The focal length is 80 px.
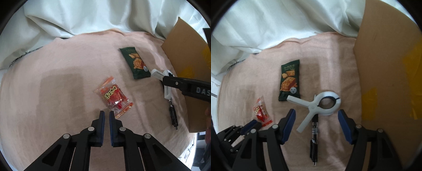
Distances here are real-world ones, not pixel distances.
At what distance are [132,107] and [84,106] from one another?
9.0cm

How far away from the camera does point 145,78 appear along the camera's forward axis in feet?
0.56

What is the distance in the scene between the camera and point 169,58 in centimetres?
20.6

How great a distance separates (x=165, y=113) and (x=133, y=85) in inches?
4.16

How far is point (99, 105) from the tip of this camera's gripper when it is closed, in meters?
0.02

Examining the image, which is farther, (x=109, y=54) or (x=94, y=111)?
(x=109, y=54)

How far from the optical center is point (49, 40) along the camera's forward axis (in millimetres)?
203

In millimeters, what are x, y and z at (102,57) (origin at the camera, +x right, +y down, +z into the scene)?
(-10, -84, 188)

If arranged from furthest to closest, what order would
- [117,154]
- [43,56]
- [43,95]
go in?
[43,56] > [43,95] > [117,154]

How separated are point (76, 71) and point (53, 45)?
17.0 centimetres

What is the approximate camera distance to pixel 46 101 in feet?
0.45

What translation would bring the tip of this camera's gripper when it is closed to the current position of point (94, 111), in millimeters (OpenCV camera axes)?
(-22, 1, 10)

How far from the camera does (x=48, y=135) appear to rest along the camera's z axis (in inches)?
4.43

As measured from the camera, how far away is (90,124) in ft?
0.43

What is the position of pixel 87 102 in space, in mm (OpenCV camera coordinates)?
(-34, 22, 146)

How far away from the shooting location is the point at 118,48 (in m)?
0.21

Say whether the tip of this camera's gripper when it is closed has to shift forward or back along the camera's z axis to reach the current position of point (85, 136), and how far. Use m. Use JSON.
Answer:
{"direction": "back", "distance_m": 0.066}

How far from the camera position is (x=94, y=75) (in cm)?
16.7

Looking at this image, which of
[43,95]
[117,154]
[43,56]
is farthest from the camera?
[43,56]

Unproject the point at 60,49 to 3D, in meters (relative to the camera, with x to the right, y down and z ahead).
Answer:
(-0.140, -0.127, 0.194)

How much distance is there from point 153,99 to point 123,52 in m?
0.14

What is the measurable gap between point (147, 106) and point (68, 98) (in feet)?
0.52

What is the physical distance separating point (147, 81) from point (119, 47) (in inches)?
4.99

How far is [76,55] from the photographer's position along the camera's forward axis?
0.612 ft

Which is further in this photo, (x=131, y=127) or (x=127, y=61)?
(x=127, y=61)

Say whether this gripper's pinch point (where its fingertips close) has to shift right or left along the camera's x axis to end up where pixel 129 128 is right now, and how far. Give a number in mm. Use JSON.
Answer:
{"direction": "right", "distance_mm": 43}

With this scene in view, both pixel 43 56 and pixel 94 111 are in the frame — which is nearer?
pixel 94 111
